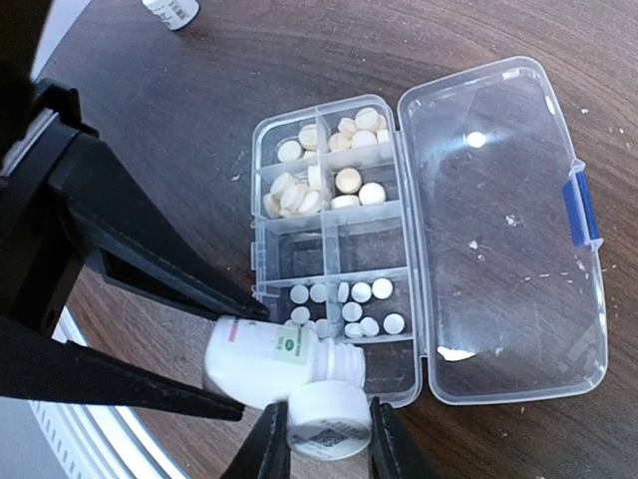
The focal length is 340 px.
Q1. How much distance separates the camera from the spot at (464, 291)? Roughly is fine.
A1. 13 centimetres

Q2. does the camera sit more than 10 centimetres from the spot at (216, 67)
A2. Yes

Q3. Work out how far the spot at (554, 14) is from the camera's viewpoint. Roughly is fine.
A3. 13 centimetres

